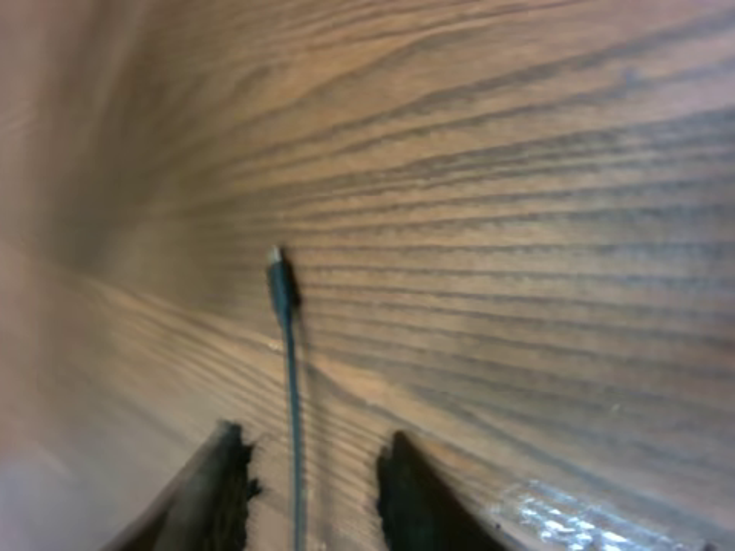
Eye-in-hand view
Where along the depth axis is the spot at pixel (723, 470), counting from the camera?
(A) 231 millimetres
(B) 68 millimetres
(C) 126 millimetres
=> C
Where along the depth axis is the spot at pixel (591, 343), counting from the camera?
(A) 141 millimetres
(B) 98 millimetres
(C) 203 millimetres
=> A
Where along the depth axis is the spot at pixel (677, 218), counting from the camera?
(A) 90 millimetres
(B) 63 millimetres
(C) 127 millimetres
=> C
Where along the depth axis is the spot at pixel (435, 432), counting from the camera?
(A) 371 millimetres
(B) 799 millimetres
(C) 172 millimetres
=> C
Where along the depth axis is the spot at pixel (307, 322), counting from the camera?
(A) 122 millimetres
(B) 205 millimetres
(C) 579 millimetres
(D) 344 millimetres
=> B
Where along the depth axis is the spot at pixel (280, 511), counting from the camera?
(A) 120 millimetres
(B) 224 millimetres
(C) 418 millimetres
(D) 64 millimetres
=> B
